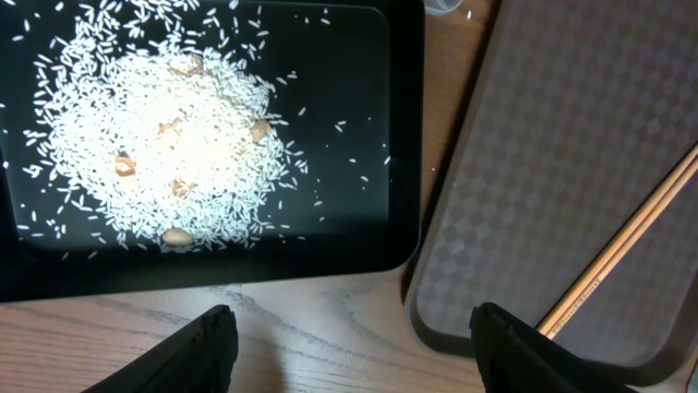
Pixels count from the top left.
1. How much farther off is the point at (670, 300) than the point at (2, 98)?
(A) 207 millimetres (B) 122 millimetres (C) 350 millimetres (D) 591 millimetres
B
2. Could you tell me how far apart the point at (376, 214) and the point at (76, 287) really are?
(A) 99 millimetres (B) 197 millimetres
B
3. does the point at (48, 260) exceed 400 millimetres in distance from the camera
(A) Yes (B) No
B
4. Can you tell how much farther the camera is from the point at (76, 287) than from the point at (537, 338)?
(A) 139 millimetres (B) 71 millimetres (C) 99 millimetres
A
5. How far is the point at (48, 260) from the point at (2, 98)?
(A) 104 millimetres (B) 56 millimetres
A
6. What depth does the camera see the point at (376, 214) at?
(A) 268 millimetres (B) 572 millimetres (C) 391 millimetres
A
